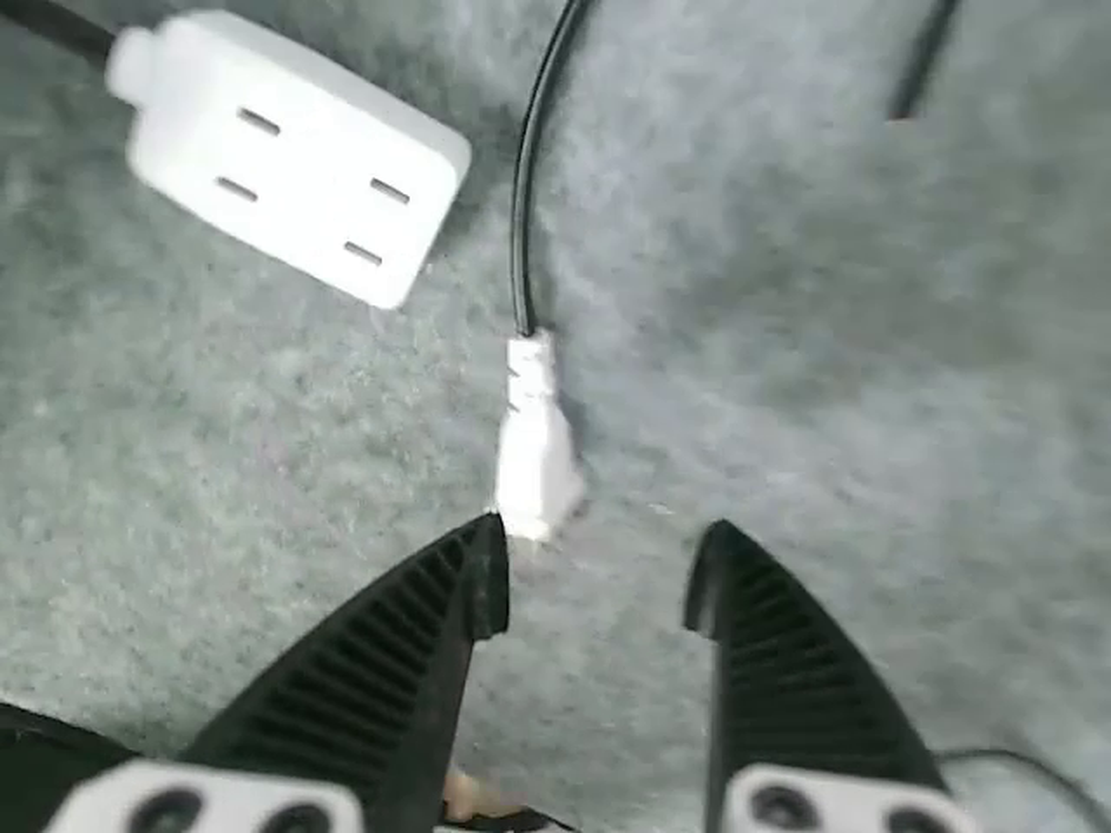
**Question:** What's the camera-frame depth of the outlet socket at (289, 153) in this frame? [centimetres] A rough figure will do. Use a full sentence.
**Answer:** The distance from the camera to the outlet socket at (289, 153) is 12 centimetres.

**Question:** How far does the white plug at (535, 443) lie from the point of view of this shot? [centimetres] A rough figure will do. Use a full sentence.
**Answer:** The z-distance from the camera to the white plug at (535, 443) is 16 centimetres.

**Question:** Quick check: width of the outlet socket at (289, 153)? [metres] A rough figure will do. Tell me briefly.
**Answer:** Measured across, the outlet socket at (289, 153) comes to 0.03 metres.

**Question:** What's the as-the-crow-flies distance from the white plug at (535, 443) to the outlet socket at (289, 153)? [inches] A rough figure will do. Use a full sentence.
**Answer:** Going straight from the white plug at (535, 443) to the outlet socket at (289, 153) covers 3 inches.

